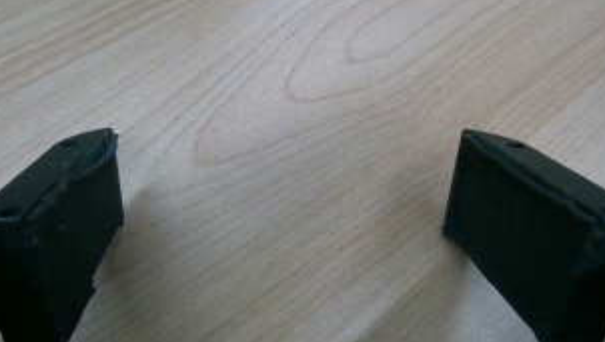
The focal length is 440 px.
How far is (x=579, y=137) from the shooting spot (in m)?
0.123

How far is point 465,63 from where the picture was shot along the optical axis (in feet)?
0.426

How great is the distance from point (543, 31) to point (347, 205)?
0.083 metres

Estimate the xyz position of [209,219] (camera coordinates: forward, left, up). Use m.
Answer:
(0.106, 0.023, -0.012)

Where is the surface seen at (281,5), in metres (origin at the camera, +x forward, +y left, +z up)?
(0.132, 0.007, 0.051)

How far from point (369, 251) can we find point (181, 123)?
2.31 inches

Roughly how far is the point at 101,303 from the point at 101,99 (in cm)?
5.4

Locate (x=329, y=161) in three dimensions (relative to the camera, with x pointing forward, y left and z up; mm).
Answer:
(115, -7, 3)

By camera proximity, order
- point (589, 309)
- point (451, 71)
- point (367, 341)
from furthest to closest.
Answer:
point (451, 71), point (367, 341), point (589, 309)

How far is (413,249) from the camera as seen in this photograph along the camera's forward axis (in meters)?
0.109

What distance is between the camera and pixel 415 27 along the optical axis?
0.438ft

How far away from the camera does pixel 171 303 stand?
0.098 metres

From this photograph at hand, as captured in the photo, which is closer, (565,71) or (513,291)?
(513,291)

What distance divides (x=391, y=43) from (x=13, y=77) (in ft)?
0.357

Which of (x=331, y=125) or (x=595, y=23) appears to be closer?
(x=331, y=125)

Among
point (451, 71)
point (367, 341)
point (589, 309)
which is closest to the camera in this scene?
point (589, 309)

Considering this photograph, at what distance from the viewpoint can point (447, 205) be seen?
0.112 metres

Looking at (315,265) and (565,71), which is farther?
(565,71)

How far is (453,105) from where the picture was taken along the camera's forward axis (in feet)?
0.404

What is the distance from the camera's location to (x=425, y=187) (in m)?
0.115

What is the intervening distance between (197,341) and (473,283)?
0.216ft

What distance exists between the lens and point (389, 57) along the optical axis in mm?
128

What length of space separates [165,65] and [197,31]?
0.049ft
